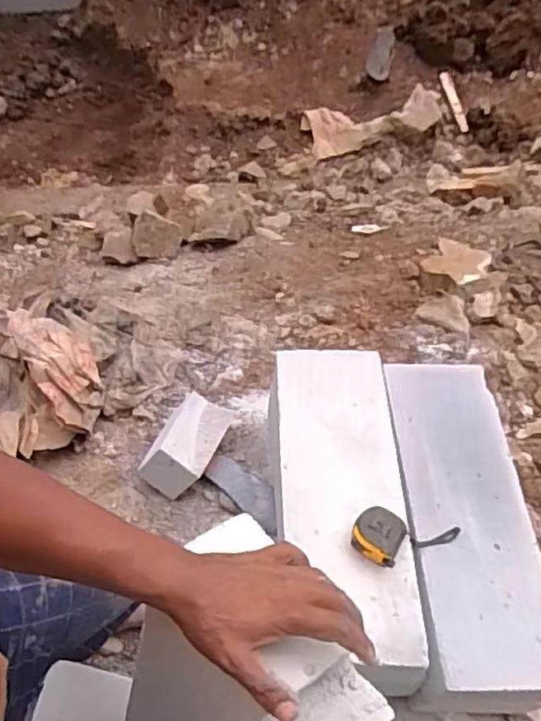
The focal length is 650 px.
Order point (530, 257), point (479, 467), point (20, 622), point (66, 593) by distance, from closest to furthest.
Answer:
1. point (20, 622)
2. point (66, 593)
3. point (479, 467)
4. point (530, 257)

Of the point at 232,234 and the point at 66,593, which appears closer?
the point at 66,593

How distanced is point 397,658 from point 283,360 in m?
0.63

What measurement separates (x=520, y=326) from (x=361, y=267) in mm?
518

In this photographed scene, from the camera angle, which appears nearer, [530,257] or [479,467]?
[479,467]

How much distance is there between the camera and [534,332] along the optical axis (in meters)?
1.88

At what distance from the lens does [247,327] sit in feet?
6.10

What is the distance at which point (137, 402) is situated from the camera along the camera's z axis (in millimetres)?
1634

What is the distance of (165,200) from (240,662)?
7.095 ft

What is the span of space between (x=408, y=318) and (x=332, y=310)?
8.24 inches

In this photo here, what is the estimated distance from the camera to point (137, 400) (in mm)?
1637

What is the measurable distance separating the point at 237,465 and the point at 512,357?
0.83m

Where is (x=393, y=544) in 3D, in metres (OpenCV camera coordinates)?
(0.185, 0.291, 1.012)

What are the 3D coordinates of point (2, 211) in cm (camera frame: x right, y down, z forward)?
(-113.3, -61.5, 269.0)

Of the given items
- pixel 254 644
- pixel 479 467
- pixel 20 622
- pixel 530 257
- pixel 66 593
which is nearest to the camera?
pixel 254 644

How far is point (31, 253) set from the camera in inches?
97.24

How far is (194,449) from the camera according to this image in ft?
4.36

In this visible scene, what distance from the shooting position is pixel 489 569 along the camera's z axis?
1101 millimetres

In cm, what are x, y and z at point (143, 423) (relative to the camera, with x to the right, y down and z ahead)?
(-32.4, 16.3, 158.9)

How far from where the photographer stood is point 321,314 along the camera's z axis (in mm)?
1920

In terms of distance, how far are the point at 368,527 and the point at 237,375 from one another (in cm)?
73.2

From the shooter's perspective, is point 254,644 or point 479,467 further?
point 479,467

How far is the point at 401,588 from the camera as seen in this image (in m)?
1.02
